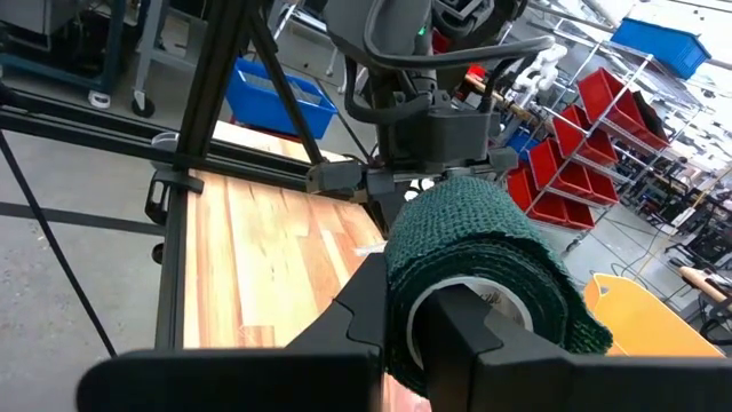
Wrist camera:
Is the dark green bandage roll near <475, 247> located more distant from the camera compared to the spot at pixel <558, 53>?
nope
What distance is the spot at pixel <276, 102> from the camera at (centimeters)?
Roughly 186.9 centimeters from the viewpoint.
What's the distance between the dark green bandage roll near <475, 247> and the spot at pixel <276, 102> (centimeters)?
~192.9 centimeters
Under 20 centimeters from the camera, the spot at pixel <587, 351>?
yep
